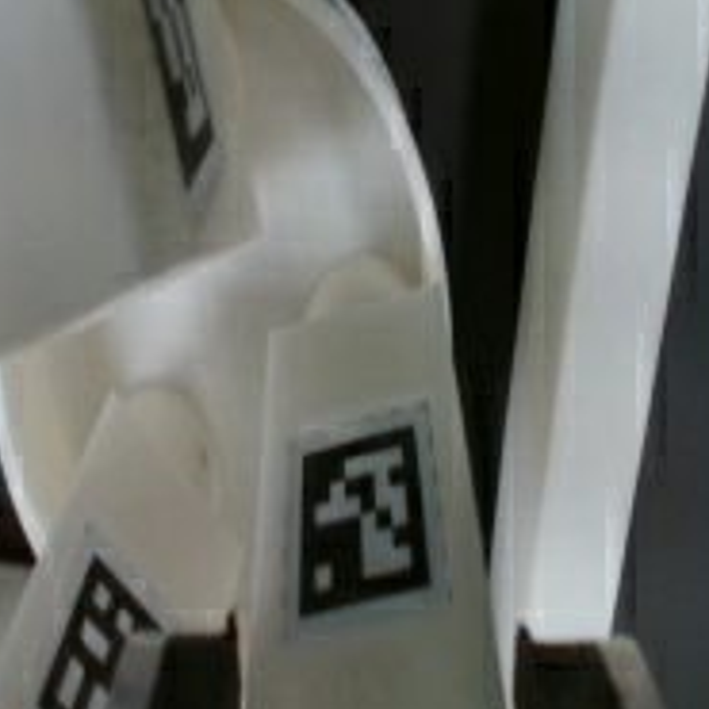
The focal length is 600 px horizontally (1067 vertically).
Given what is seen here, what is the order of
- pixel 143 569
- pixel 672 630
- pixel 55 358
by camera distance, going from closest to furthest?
pixel 143 569
pixel 55 358
pixel 672 630

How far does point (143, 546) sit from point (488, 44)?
0.327 ft

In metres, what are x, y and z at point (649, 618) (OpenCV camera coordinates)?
(0.086, 0.044, 0.181)

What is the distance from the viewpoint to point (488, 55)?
5.69 inches

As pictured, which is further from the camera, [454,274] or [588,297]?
[454,274]

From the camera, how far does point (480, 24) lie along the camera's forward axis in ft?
0.470

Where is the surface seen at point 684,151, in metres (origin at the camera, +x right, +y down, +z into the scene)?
(0.064, -0.022, 0.121)

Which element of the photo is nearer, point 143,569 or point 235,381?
point 143,569

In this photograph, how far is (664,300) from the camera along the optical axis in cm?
12.7

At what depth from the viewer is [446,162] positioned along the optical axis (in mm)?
149

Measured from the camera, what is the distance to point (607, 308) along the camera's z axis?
12.8 centimetres

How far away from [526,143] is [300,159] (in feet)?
0.180

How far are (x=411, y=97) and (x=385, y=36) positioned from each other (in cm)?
1.0

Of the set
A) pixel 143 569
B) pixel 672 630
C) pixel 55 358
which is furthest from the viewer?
pixel 672 630

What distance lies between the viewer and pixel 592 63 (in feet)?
0.388

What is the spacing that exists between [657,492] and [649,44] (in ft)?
0.272

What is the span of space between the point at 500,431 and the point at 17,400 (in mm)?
118

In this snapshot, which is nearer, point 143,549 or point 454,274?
point 143,549

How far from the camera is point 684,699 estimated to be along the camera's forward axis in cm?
18.7

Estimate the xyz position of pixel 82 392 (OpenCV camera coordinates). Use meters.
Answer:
(-0.066, 0.005, 0.145)

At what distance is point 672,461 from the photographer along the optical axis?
0.170 meters

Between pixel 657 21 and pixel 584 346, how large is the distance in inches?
1.49

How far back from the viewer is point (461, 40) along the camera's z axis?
144 millimetres
